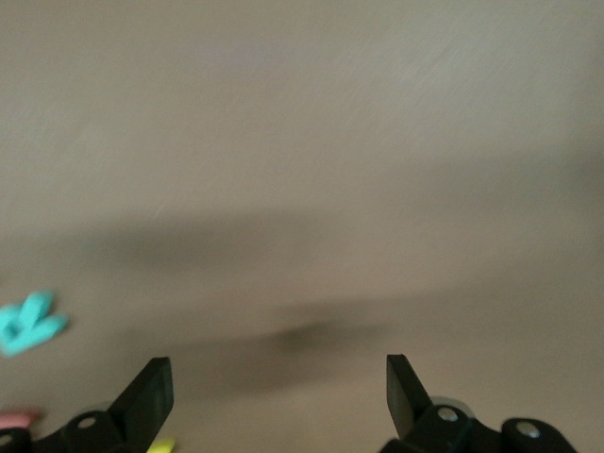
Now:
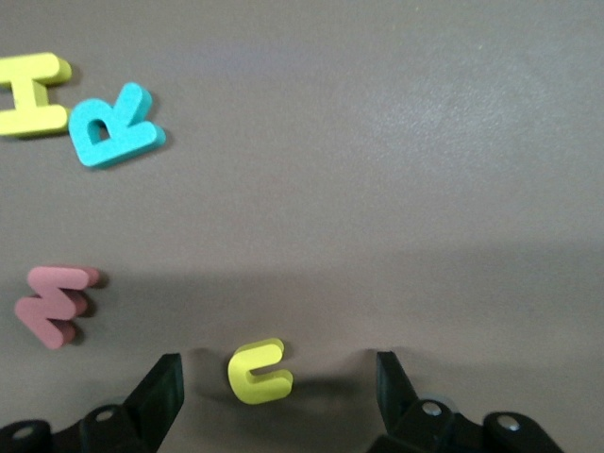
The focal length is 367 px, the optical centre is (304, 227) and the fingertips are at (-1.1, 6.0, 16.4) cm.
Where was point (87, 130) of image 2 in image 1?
[3, 333]
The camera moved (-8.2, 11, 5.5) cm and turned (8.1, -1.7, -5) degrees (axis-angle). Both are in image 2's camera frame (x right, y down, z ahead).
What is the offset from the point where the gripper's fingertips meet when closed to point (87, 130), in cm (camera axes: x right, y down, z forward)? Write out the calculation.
In image 1: (3, 333)
Lens distortion: small
Corrected for the turn = (3, 333) rotated by (-8.1, 1.7, 5) degrees = (-3, 361)
Disparity in y = 361 − 130 = 231 px
Pixels from centre = 361 − 227 = 134 px
Depth = (focal length × move down − pixels from centre × move ahead) / disparity = (367 × 11 − 134 × 5.5) / 231 = (4037 − 737) / 231 = 3300 / 231 = 14.3 cm
Right of the camera = (x − centre x) × depth / focal length = (87 − 304) × 14.3 / 367 = -8.5 cm
Down from the camera = (y − centre y) × depth / focal length = (130 − 227) × 14.3 / 367 = -3.8 cm
From the fingertips = (right, down, depth) − fingertips = (-8.5, -3.8, 14.3) − (-1.1, 6.0, 16.4) = (-7.4, -9.8, -2.1) cm
Would closing now pinch that exact spot? no
